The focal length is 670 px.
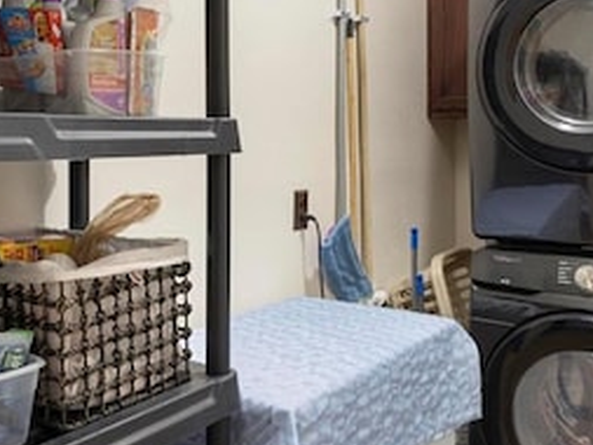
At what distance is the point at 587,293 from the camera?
1.87 meters

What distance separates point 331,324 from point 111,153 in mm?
958

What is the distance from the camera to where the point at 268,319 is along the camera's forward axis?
5.78 feet

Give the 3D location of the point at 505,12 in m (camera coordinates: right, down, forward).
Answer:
(0.63, -0.63, 1.94)

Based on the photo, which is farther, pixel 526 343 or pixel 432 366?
pixel 526 343

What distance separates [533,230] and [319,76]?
0.81 meters

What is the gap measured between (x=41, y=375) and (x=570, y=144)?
153 cm

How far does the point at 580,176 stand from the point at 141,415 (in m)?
1.44

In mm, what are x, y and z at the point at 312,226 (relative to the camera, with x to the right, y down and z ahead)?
(54, 4, 2124)

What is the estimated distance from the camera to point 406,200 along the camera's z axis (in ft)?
8.68

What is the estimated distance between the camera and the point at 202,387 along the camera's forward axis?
41.5 inches

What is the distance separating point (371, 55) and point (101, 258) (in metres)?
1.63

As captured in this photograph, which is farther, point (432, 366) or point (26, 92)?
point (432, 366)

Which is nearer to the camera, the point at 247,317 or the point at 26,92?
the point at 26,92

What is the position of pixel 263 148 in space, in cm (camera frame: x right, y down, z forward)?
(-9, -22, 192)

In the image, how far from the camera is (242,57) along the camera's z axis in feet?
6.02

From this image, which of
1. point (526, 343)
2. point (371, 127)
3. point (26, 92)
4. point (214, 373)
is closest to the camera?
point (26, 92)

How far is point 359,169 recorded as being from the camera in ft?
7.30

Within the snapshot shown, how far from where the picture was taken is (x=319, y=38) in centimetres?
210

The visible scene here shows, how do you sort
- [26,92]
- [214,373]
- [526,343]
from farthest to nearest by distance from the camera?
[526,343], [214,373], [26,92]

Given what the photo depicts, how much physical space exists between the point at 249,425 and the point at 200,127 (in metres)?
0.52

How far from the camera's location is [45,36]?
0.92 m

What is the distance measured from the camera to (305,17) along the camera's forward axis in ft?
6.69
